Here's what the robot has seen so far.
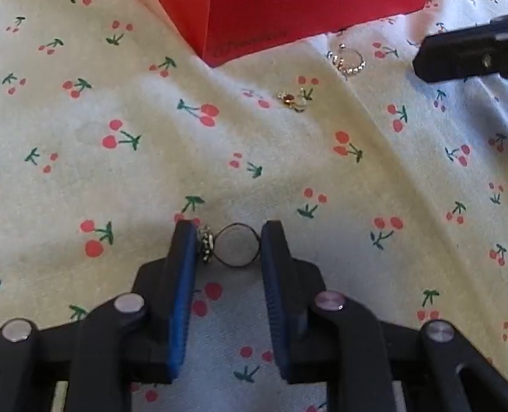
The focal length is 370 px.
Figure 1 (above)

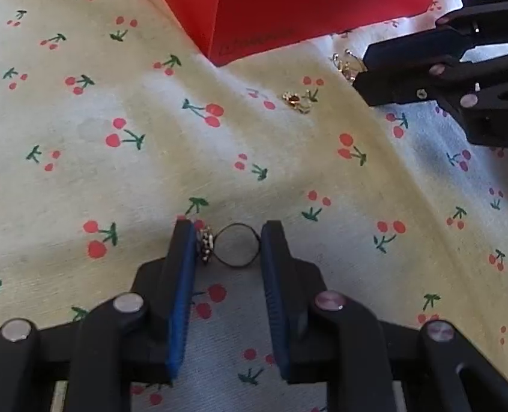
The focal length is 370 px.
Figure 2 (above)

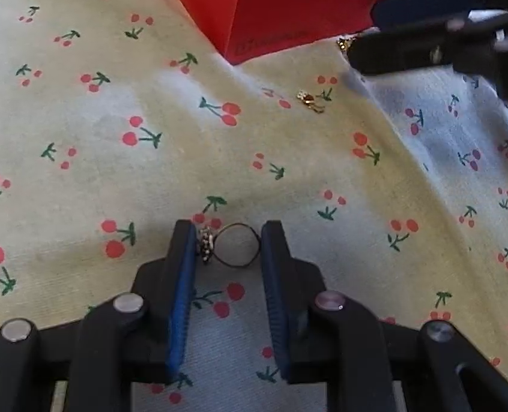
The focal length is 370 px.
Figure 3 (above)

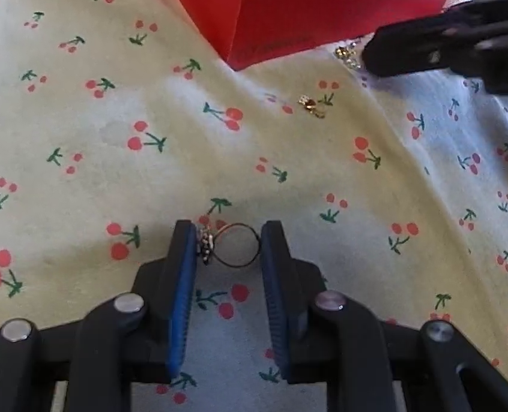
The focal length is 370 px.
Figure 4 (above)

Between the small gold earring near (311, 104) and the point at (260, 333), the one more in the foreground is the point at (260, 333).
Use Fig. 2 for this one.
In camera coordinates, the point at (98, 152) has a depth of 130 mm.
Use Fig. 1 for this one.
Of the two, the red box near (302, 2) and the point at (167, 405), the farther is the red box near (302, 2).
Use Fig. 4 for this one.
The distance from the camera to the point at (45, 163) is 126 mm.
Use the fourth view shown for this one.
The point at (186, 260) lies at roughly 100 mm from the camera.
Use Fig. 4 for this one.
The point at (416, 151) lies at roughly 165 mm from the camera.
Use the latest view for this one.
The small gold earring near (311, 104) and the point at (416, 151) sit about 56 mm from each other.
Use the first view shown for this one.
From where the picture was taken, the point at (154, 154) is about 137 mm away.
